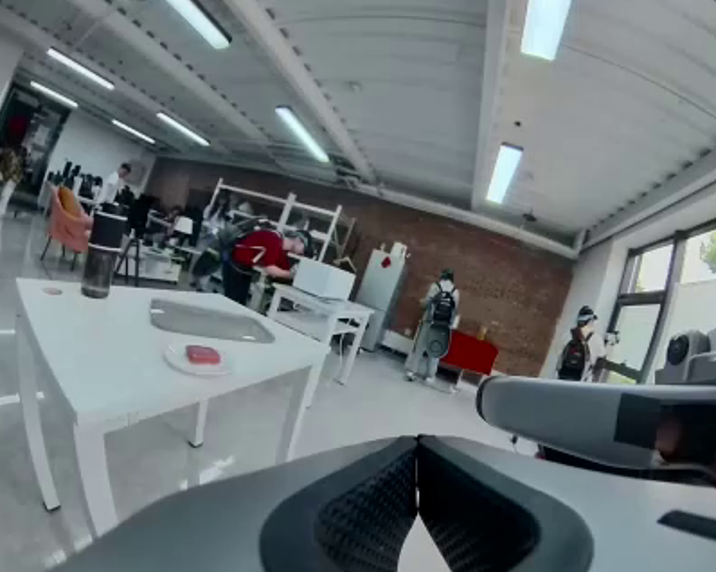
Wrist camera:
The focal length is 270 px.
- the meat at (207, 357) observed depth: 55 centimetres
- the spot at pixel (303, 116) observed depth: 357 centimetres
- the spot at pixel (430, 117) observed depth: 260 centimetres
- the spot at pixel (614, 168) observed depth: 181 centimetres
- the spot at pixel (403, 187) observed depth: 471 centimetres
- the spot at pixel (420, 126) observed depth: 285 centimetres
